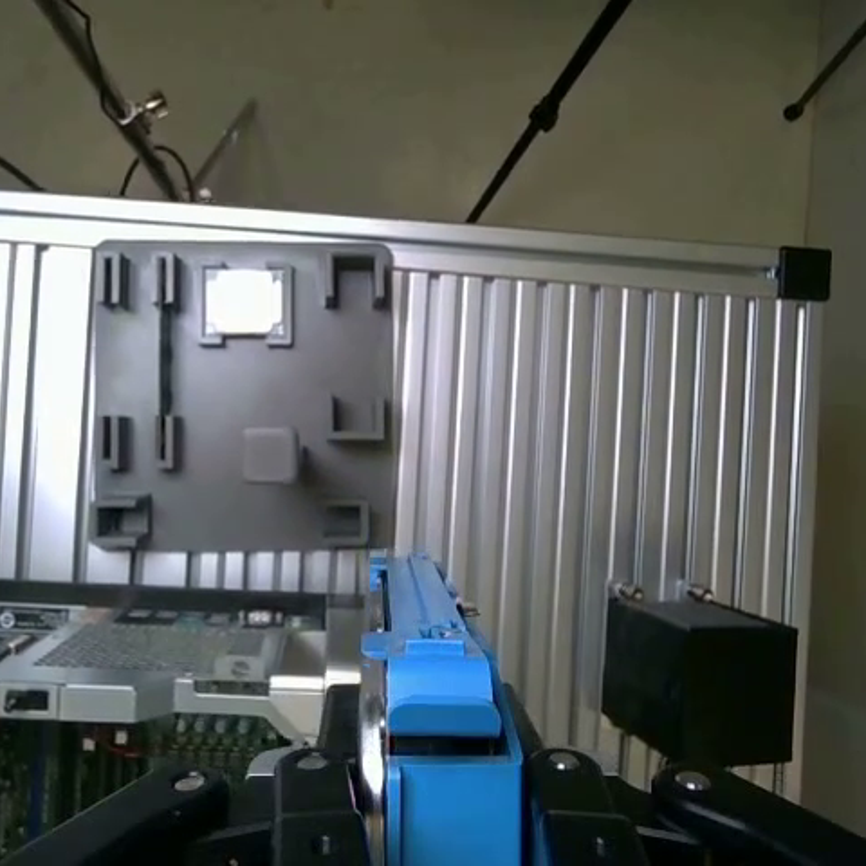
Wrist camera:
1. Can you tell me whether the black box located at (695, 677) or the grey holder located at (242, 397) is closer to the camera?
That's the black box.
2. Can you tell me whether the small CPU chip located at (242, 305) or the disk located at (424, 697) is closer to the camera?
That's the disk.
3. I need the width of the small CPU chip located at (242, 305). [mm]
I'd estimate 58 mm.
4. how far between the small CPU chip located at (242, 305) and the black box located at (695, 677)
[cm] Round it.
37 cm
